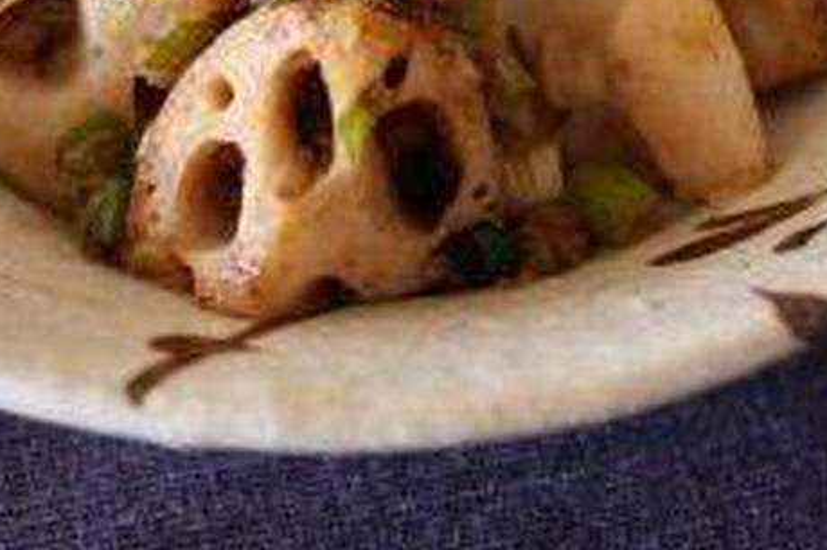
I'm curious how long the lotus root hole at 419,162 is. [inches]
0.6 in
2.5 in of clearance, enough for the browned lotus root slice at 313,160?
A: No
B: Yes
B
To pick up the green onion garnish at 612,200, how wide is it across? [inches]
0.4 in
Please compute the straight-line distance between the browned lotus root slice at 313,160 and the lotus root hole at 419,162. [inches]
0.5 in
